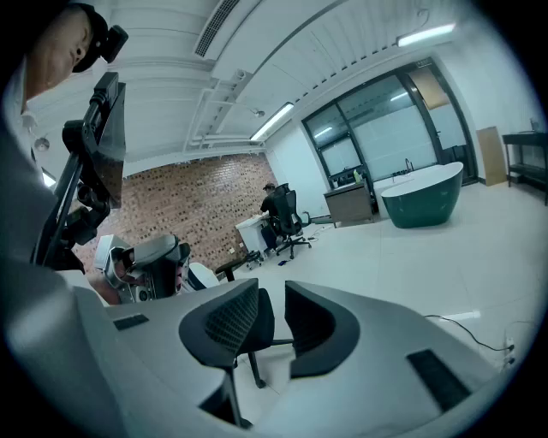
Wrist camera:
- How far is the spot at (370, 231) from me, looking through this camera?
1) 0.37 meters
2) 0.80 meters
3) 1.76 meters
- 3
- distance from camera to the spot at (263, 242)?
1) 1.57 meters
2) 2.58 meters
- 2
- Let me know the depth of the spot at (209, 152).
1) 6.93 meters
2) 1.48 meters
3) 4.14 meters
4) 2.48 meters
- 4
